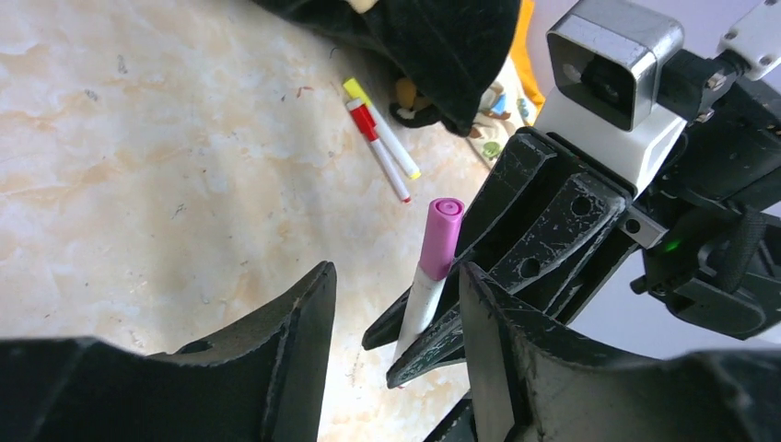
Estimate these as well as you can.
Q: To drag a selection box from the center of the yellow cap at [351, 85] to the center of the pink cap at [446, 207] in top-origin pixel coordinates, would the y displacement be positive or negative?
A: positive
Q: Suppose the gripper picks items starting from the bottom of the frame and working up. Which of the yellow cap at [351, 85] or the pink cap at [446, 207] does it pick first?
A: the pink cap
